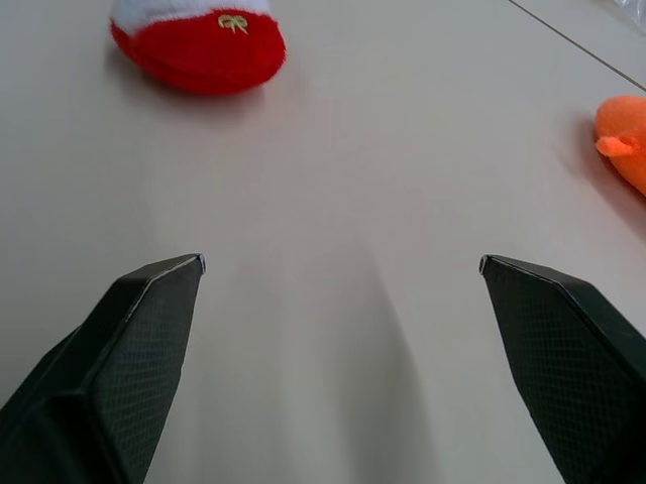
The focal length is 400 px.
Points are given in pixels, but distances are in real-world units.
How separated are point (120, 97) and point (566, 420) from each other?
0.18 m

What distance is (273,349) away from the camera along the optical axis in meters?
0.12

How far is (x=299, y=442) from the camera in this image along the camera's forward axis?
108 mm

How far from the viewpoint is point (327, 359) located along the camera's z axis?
0.402 ft

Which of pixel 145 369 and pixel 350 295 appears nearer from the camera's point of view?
pixel 145 369

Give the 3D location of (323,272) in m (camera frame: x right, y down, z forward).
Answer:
(0.002, 0.011, 0.138)

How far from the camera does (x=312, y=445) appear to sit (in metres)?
0.11

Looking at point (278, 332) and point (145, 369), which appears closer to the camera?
point (145, 369)

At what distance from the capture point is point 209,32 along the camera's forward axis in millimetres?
157

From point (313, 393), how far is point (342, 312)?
0.03 metres

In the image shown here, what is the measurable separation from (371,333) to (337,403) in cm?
2.6

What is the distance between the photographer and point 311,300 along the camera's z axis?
0.430 ft

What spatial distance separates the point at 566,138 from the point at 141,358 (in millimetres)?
254

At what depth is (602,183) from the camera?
219 mm

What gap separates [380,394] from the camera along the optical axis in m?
0.12

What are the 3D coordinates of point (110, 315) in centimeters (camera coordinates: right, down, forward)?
(-3.3, 1.2, 6.3)

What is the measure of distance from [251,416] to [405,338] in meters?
0.06

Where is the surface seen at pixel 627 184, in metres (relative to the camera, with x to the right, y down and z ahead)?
(0.177, -0.033, 0.225)

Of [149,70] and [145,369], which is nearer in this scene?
[145,369]

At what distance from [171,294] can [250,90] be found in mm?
133

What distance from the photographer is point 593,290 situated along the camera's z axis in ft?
0.22
